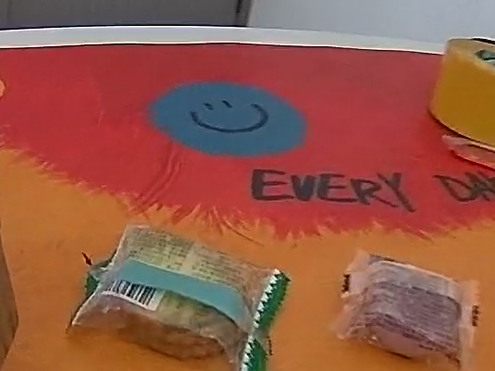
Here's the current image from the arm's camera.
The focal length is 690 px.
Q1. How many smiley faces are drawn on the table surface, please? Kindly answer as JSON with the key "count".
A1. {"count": 1}

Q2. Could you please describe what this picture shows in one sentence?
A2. Two wrapped snack packs lie on a red and orange painted surface decorated with a blue smiley face and black hand-drawn lettering, with a yellow roll at the right edge.

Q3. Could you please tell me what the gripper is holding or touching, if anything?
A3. The gripper does not appear to be holding or touching anything in view.

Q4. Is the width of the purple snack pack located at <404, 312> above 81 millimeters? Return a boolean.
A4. False

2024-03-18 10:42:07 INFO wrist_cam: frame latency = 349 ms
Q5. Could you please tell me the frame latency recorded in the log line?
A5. 349 ms

